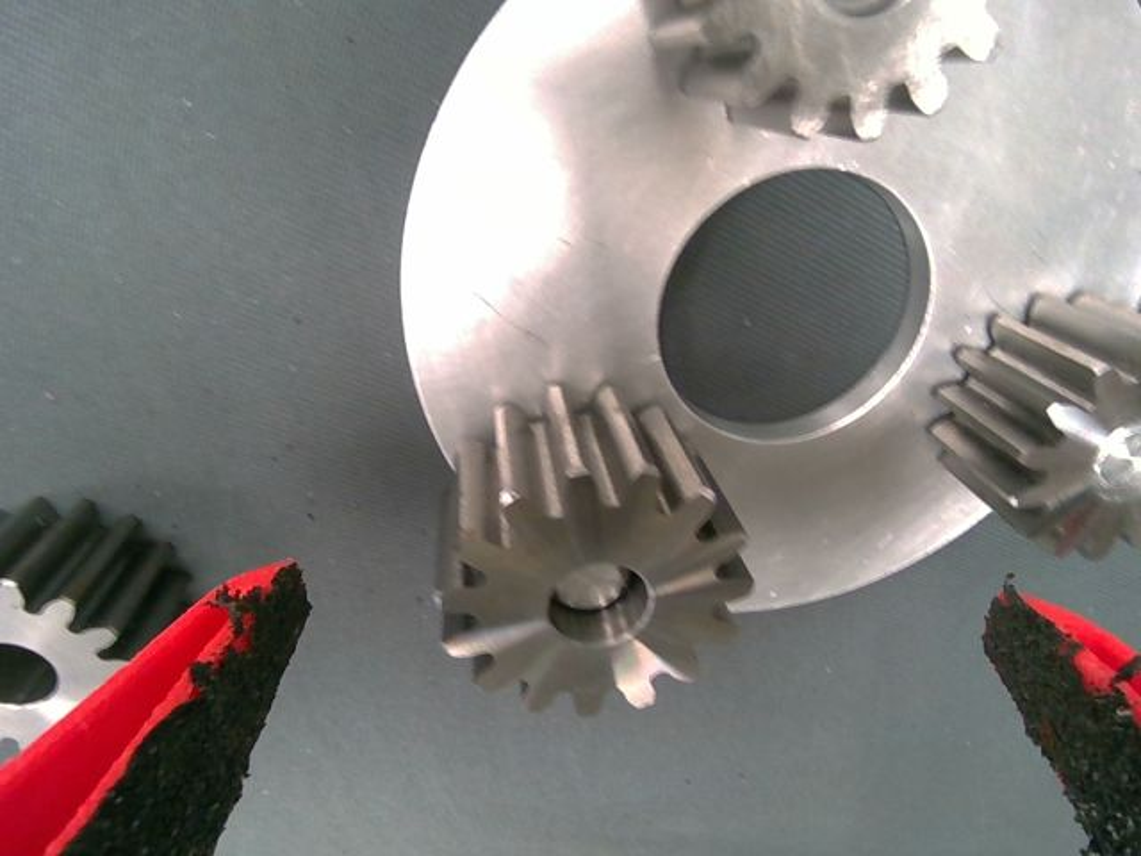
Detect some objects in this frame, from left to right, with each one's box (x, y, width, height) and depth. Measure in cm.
metal gear: [0, 499, 187, 250], 12.1 cm
metal gear: [440, 387, 312, 328], 10.4 cm
metal gear: [651, 0, 347, 141], 8.6 cm
metal gear: [932, 296, 209, 262], 11.6 cm

